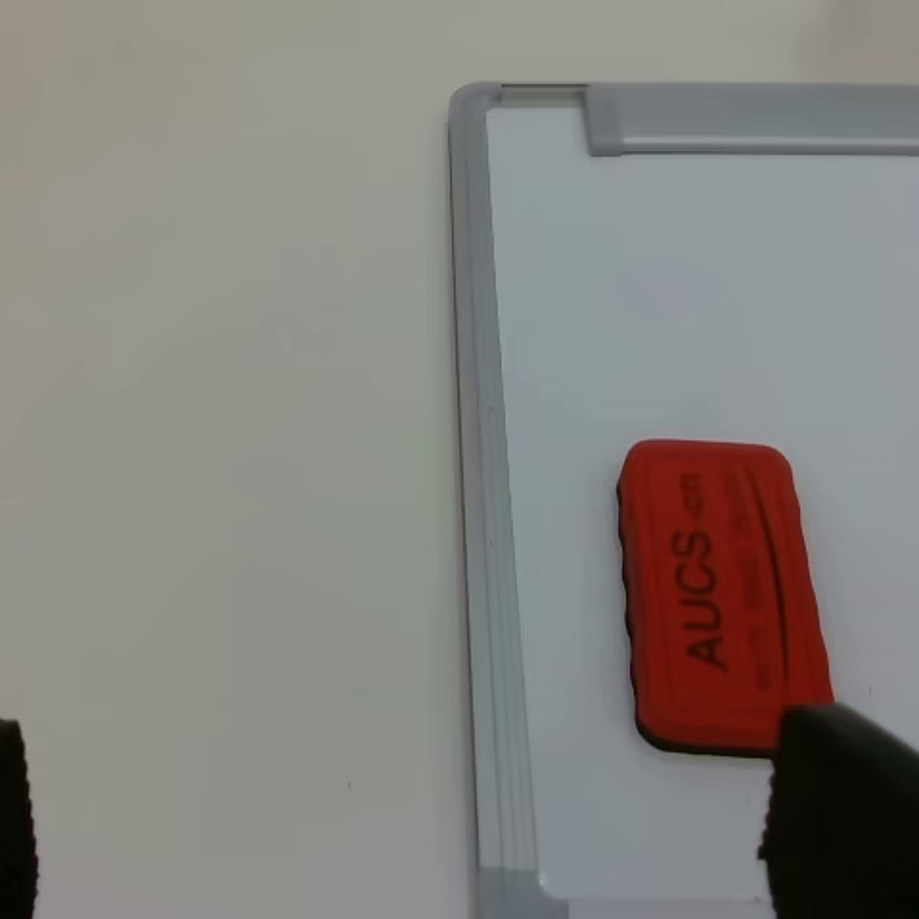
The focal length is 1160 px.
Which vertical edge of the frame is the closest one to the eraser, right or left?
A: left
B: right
B: right
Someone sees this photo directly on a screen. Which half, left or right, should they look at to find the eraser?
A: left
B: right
B: right
